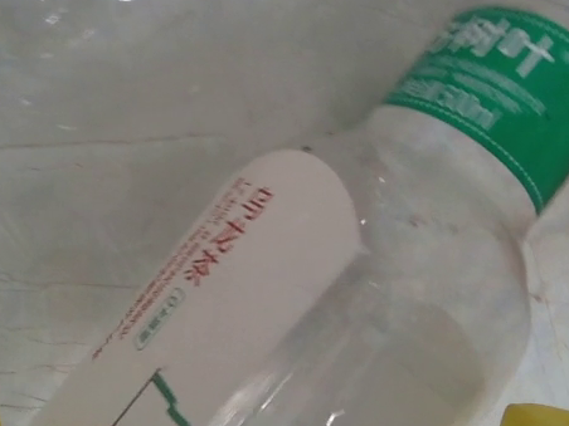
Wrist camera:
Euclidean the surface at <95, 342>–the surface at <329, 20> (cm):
10.7
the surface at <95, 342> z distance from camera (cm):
12.8
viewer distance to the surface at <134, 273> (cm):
12.9
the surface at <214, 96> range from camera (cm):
13.1
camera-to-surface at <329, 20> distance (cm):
13.6
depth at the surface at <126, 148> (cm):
12.7
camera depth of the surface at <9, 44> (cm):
12.0
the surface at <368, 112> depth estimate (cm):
13.9
